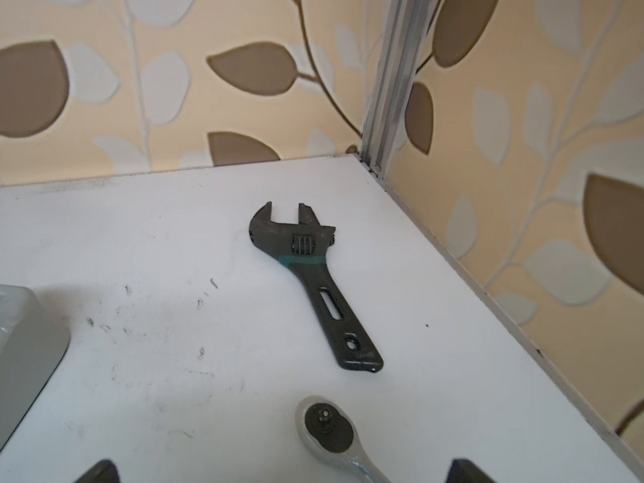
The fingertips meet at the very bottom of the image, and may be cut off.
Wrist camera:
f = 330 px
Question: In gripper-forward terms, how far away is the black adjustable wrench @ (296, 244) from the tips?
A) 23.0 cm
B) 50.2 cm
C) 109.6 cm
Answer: A

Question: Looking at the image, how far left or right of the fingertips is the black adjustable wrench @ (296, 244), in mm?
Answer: Right 16 mm.

